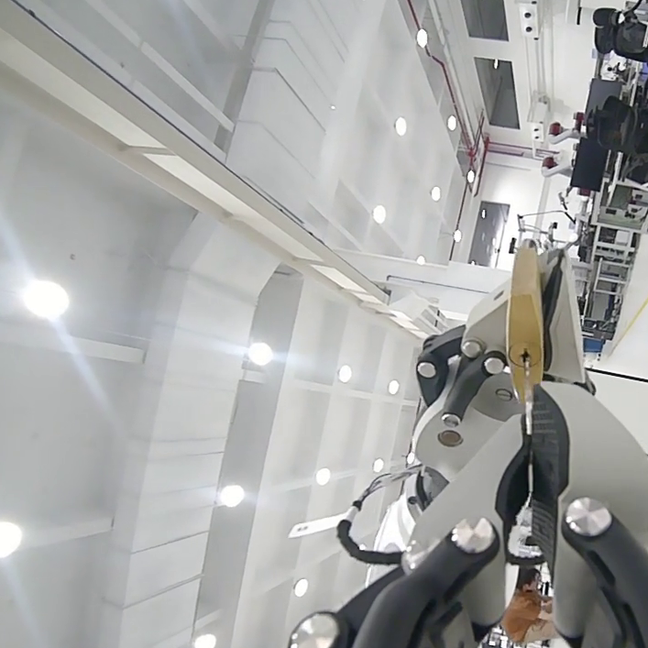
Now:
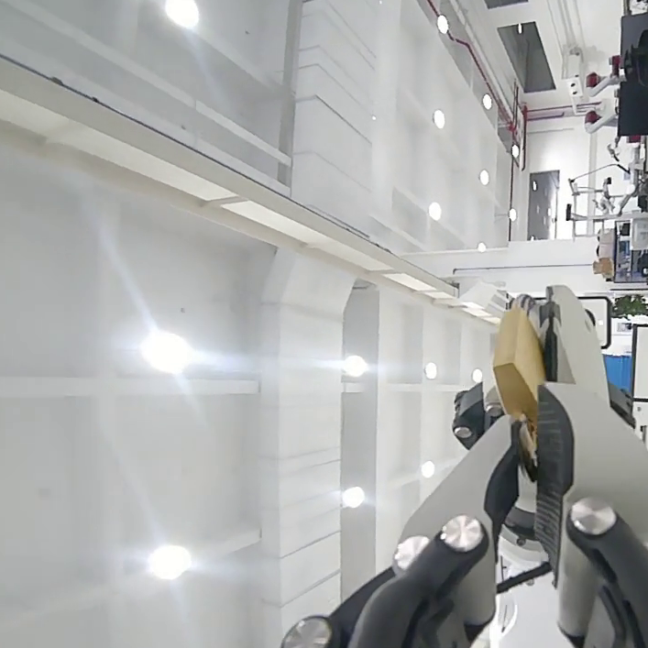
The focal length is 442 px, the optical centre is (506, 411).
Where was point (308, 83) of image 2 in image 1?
[270, 55]
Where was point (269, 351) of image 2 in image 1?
[164, 320]
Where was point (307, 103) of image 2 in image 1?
[265, 74]
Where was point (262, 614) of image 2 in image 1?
[100, 614]
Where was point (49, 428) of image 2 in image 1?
out of view
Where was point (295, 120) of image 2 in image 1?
[248, 87]
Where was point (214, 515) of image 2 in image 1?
[63, 493]
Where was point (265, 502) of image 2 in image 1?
[129, 487]
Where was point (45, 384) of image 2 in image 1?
out of view
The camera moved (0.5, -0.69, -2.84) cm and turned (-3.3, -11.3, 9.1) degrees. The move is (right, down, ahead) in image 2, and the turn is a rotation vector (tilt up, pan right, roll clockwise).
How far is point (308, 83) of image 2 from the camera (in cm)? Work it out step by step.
In image 1: (270, 55)
Lens distortion: too large to triangulate
Depth by eye ≈ 404.4 cm
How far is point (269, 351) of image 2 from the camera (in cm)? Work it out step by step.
In image 1: (164, 320)
Lens distortion: too large to triangulate
Depth by eye ≈ 400.6 cm
